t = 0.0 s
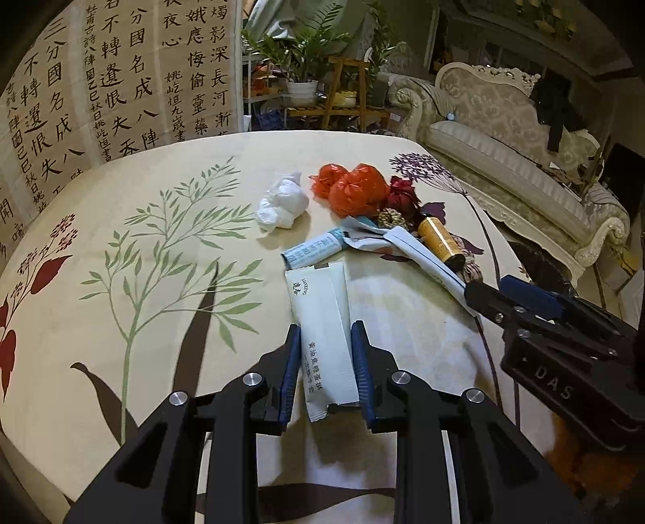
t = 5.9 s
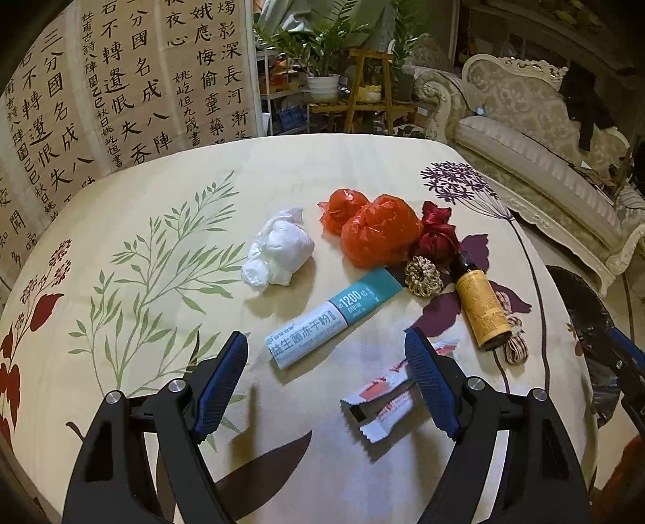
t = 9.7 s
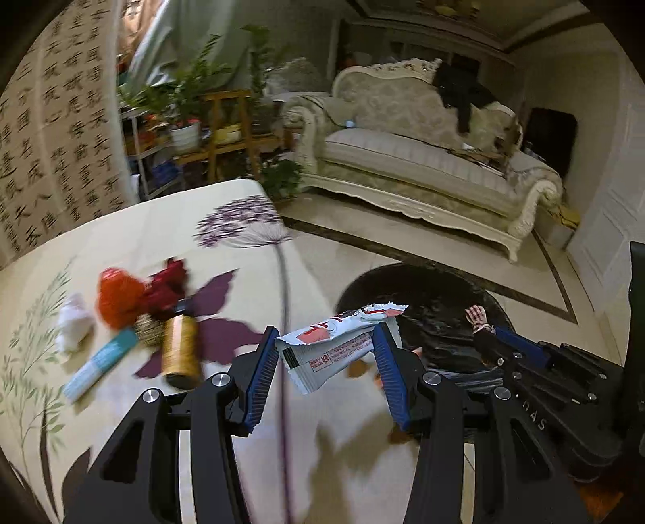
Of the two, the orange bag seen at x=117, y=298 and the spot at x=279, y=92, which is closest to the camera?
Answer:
the orange bag seen at x=117, y=298
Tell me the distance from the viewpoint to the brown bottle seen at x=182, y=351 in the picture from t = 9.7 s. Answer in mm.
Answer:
~142 millimeters
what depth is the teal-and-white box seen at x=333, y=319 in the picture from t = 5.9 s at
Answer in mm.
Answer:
~138 millimeters
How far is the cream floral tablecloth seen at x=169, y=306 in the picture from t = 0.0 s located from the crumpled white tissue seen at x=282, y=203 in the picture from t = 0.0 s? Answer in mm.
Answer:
~120 millimeters
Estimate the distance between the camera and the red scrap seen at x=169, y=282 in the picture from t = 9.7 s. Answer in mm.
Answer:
~182 millimeters
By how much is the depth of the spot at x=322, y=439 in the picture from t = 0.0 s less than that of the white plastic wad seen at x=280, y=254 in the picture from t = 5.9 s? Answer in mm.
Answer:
37 millimeters
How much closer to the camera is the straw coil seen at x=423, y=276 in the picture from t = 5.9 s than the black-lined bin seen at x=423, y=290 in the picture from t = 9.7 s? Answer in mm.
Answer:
247 millimeters
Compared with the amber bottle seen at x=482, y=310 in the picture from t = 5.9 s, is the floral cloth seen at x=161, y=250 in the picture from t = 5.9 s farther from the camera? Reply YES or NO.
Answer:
YES
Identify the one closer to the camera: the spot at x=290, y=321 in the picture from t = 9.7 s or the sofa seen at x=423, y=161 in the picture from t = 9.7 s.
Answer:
the spot at x=290, y=321 in the picture from t = 9.7 s
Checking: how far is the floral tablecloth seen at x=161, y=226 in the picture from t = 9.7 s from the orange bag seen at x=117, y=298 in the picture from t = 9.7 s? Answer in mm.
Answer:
~166 millimeters
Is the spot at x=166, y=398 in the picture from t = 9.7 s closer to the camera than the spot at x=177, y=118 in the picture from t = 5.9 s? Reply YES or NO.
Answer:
YES
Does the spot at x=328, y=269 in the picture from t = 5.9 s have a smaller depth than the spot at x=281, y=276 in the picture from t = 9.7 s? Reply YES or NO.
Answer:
YES
